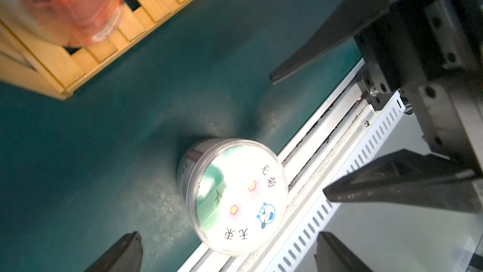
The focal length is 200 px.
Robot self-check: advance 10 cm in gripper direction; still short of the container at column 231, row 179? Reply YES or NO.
NO

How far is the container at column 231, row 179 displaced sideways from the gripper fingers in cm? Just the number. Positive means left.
-0.2

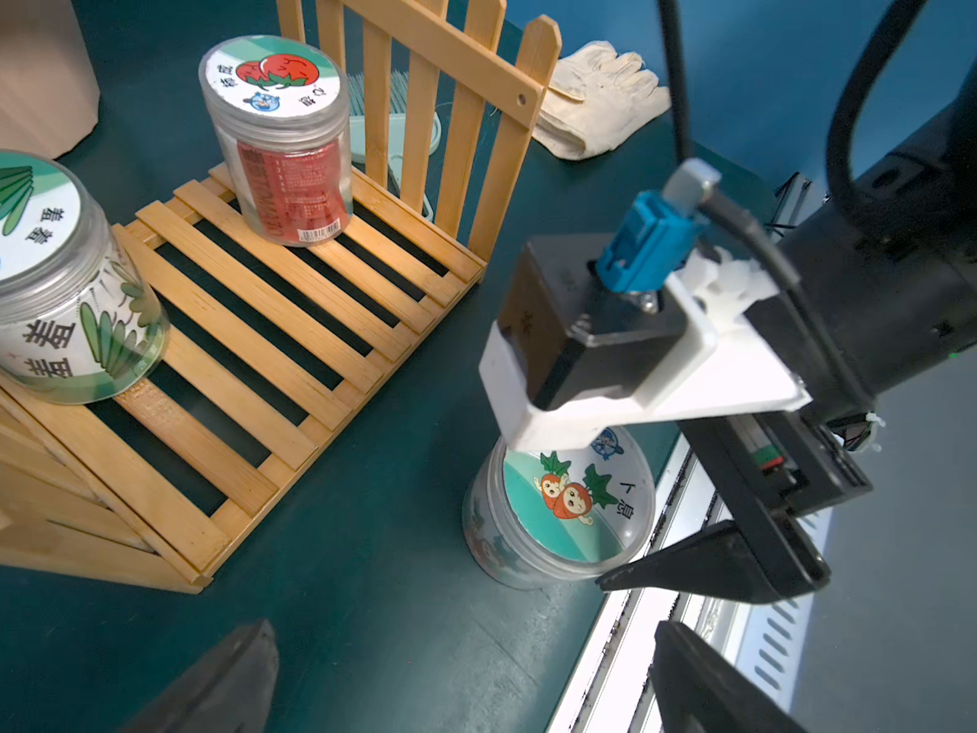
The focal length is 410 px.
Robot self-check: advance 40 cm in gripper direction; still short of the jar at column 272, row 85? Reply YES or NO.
NO

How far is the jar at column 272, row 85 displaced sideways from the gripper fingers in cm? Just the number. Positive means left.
10.8

